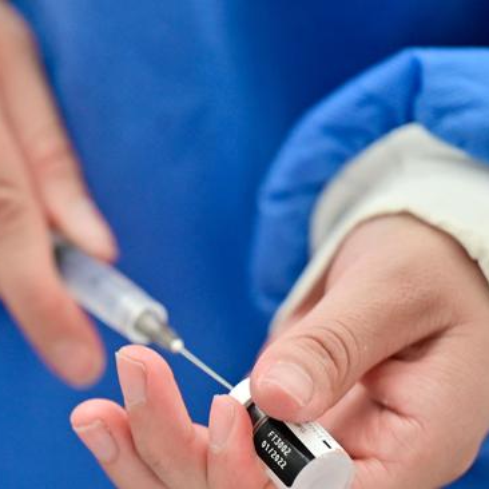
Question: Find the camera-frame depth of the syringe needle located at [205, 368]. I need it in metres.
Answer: About 0.311 m.

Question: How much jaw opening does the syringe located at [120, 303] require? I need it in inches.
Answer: About 0.5 in.

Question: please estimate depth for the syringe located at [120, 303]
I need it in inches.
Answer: About 13.5 in.

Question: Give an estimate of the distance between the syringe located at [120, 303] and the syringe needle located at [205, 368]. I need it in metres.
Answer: About 0.041 m.

